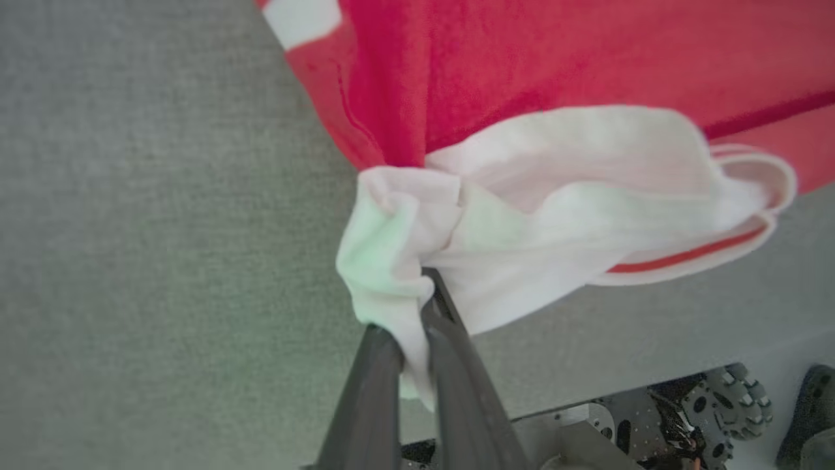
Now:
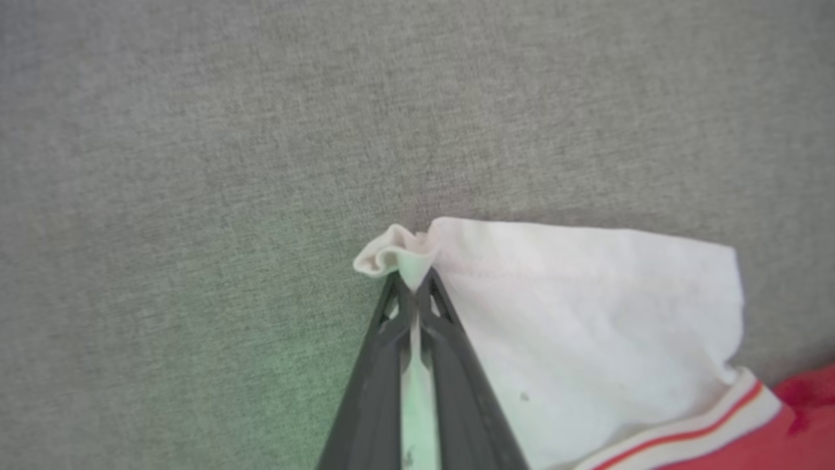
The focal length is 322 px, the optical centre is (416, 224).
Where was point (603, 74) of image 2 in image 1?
out of view
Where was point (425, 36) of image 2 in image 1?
out of view
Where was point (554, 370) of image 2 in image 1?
out of view
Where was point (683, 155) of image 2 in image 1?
out of view
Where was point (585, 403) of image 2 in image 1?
out of view
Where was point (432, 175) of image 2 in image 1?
out of view
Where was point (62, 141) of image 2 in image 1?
out of view
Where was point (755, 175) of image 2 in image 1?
out of view
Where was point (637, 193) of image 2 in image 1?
out of view
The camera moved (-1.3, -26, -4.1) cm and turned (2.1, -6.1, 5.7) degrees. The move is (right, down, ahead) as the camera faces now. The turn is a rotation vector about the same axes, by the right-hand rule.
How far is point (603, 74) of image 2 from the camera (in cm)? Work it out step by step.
Match in image 1: out of view, so can't triangulate
Depth ≈ 12.5 cm
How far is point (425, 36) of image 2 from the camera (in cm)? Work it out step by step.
Match in image 1: out of view, so can't triangulate
Depth ≈ 11.6 cm
